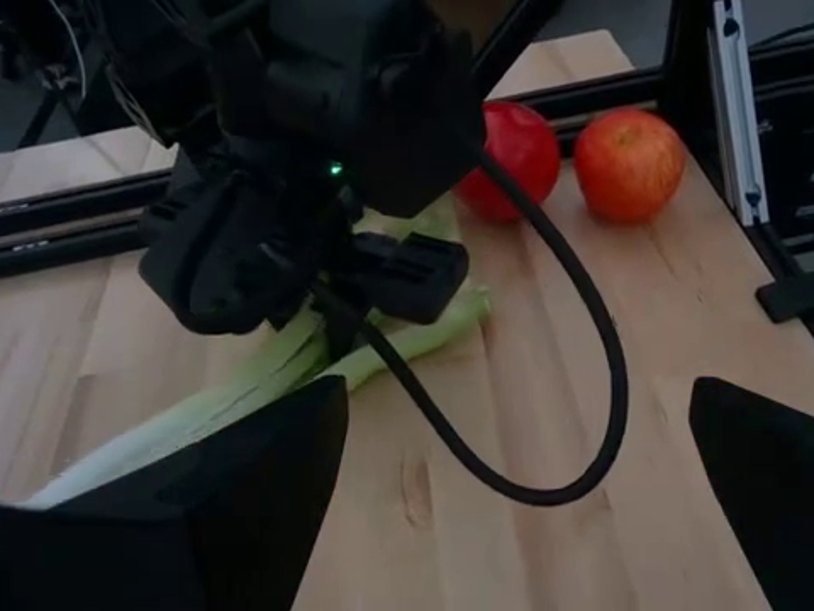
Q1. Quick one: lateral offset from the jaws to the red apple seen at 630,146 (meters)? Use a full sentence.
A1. Seen from the wrist camera, the red apple seen at 630,146 is offset from the fingertips by 0.09 m to the right.

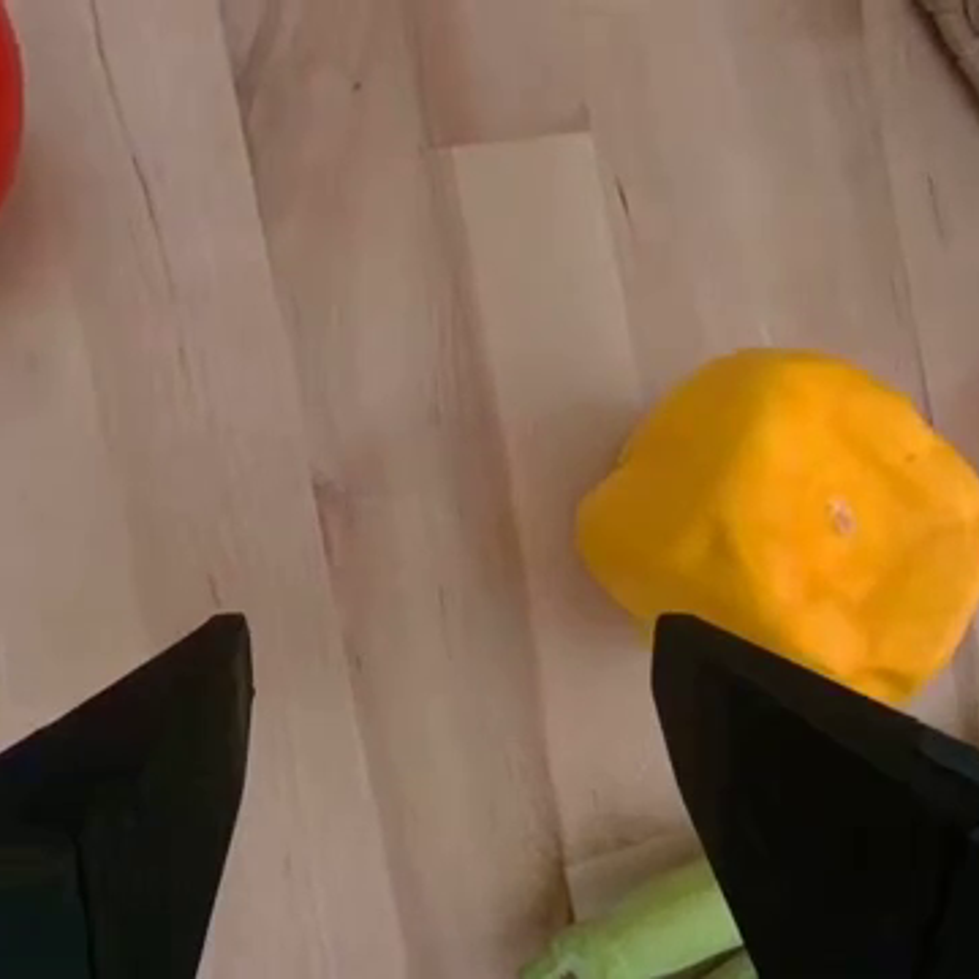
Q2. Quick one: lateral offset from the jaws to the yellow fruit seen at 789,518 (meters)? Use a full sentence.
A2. Seen from the wrist camera, the yellow fruit seen at 789,518 is offset from the fingertips by 0.06 m to the right.

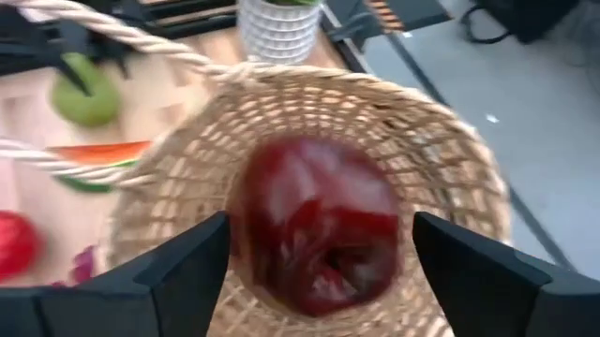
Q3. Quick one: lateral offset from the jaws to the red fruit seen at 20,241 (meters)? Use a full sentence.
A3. Seen from the wrist camera, the red fruit seen at 20,241 is offset from the fingertips by 0.30 m to the left.

